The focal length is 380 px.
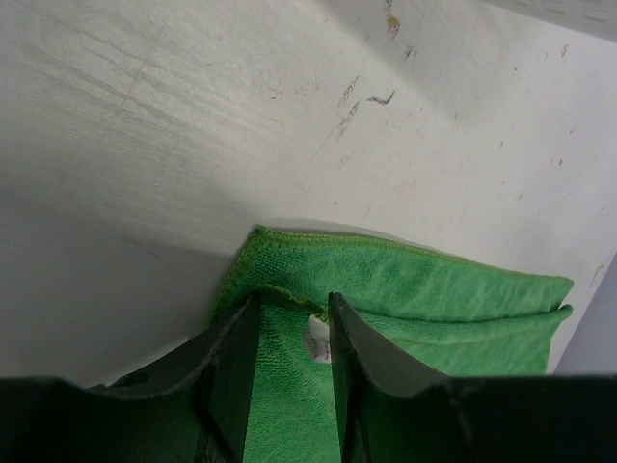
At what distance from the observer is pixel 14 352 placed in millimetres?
102

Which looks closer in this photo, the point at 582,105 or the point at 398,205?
the point at 398,205

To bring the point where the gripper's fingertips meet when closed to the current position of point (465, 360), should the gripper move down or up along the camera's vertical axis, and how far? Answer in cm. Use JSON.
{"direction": "down", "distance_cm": 9.0}

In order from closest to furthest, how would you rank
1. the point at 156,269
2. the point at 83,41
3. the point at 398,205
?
the point at 83,41
the point at 156,269
the point at 398,205

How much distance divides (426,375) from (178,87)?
0.316 feet

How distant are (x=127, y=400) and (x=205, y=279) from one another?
0.09 metres

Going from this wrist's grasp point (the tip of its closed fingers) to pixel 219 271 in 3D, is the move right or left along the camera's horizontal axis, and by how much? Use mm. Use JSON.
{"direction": "left", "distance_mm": 26}

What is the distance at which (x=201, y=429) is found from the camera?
2.60 inches

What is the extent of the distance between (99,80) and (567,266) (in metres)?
0.54

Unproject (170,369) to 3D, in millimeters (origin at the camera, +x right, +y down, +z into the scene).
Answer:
(-30, 28, 77)

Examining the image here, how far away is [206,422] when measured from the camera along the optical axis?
6.9cm

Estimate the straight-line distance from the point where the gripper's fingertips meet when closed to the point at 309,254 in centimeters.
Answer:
2.0

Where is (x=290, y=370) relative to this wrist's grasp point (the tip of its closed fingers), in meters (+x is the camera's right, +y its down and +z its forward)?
(-0.003, 0.040, 0.030)

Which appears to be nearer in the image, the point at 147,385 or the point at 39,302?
the point at 147,385

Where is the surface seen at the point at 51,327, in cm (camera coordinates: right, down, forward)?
(-7.5, 2.6, 10.6)

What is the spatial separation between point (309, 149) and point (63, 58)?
0.08 m

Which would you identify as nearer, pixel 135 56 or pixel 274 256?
pixel 135 56

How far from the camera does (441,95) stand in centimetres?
18.2

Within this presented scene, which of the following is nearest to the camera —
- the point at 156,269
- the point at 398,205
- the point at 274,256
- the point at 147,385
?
the point at 147,385

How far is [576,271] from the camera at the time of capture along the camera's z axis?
0.52 m

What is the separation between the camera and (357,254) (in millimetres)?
182

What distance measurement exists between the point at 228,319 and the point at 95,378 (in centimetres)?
5.1

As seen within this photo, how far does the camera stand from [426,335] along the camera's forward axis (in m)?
0.26

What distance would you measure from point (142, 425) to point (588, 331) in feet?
3.05

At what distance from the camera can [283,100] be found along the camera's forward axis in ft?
0.42

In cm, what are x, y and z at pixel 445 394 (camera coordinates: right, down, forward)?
(1.2, 1.4, 3.4)

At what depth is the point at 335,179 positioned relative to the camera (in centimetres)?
15.7
